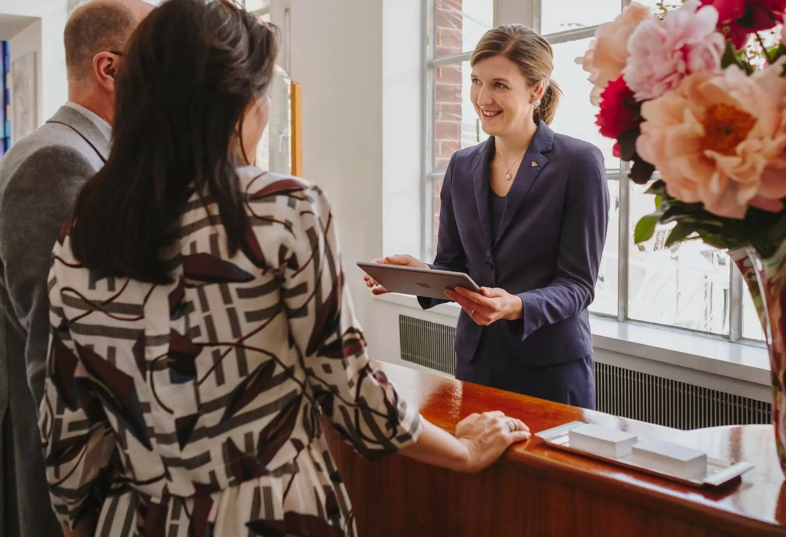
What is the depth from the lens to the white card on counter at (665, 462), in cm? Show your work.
Edge pixels: (631, 448), (706, 469)
Physical size across the line of sight ≈ 12.9 cm
Size in the image = √((706 - 631)² + (469 - 448)²) = 78 px
Focal length ≈ 750 px
Depth = focal length · physical size / size in the image = 750 · 12.9 / 78 = 124.0 cm
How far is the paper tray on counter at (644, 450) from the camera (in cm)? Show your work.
Edge pixels: (546, 429), (734, 479)
Physical size across the line of sight ≈ 32.6 cm
Size in the image = √((734 - 546)² + (479 - 429)²) = 195 px
Depth = focal length · physical size / size in the image = 750 · 32.6 / 195 = 125.4 cm
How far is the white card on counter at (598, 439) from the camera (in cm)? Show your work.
Edge pixels: (568, 431), (631, 449)
Physical size across the line of sight ≈ 11.8 cm
Size in the image = √((631 - 568)² + (449 - 431)²) = 66 px
Depth = focal length · physical size / size in the image = 750 · 11.8 / 66 = 134.1 cm
